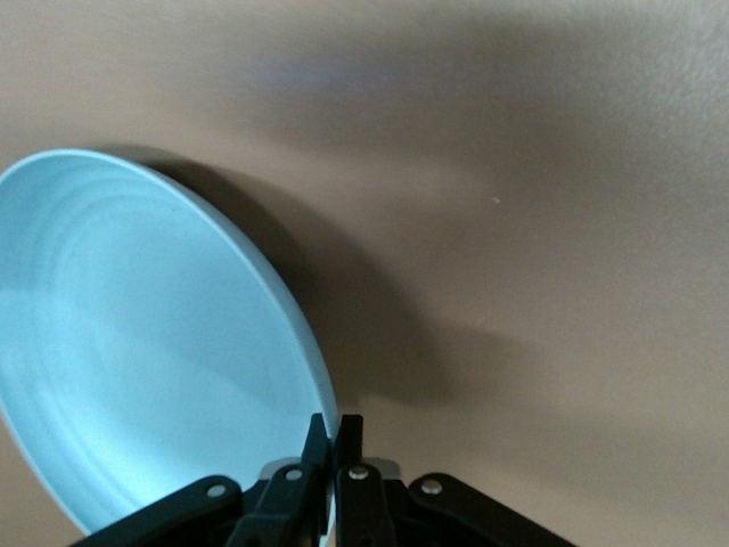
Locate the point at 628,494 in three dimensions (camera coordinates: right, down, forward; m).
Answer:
(0.099, 0.083, 0.165)

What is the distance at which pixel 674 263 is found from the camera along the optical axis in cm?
12.9

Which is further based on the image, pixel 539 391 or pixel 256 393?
pixel 256 393

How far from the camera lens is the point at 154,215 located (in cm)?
17.1

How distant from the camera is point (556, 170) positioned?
0.13m

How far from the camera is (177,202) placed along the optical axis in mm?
165

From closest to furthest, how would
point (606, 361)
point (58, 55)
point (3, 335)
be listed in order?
point (606, 361) → point (58, 55) → point (3, 335)

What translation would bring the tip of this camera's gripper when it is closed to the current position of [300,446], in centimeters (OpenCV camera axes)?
(-1.7, 1.2, 2.0)

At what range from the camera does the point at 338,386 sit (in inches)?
7.53

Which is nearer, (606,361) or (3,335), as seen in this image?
(606,361)

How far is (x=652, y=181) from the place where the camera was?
0.402ft

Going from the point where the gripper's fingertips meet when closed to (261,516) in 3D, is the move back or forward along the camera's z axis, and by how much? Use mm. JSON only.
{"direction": "back", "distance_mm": 70}

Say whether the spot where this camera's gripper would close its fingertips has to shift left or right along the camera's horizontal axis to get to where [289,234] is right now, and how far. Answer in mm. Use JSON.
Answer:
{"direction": "left", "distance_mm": 19}

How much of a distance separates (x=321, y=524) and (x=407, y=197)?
0.340 ft

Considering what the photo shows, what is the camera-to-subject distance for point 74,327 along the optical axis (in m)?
0.21

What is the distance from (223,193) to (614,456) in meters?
0.18

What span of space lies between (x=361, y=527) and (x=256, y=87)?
13.5 cm

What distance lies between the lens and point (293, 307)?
0.16m

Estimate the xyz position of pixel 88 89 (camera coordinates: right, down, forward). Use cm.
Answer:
(-11.0, -7.3, 17.2)

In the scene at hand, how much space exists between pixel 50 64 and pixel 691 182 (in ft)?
0.75

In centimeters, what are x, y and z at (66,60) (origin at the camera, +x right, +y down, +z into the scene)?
(-11.7, -8.4, 17.0)

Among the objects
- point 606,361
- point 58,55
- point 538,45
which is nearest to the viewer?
point 538,45

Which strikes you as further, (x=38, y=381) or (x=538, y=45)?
(x=38, y=381)

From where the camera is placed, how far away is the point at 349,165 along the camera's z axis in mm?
150

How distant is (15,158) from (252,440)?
168mm

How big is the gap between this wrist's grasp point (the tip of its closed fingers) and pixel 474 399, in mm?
54
